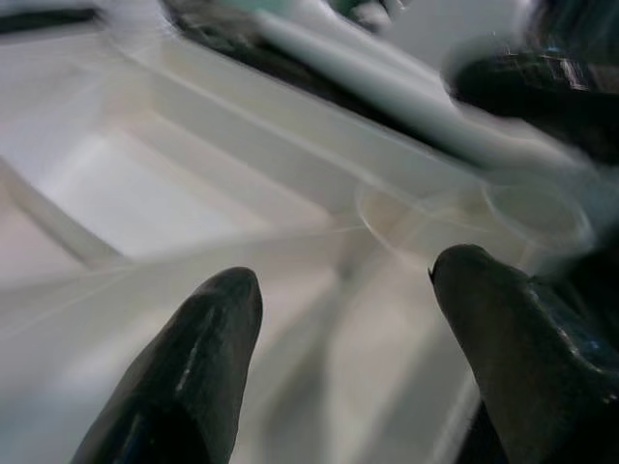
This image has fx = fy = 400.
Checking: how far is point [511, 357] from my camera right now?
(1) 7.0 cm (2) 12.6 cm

(1)

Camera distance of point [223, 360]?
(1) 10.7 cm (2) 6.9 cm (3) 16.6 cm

(2)

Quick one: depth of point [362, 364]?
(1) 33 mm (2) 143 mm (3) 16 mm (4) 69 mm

(2)

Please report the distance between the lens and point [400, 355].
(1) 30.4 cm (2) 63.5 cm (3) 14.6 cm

(3)

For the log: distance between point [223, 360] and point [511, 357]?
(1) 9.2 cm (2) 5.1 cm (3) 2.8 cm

(2)

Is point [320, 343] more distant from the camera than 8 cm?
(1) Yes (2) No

(1)

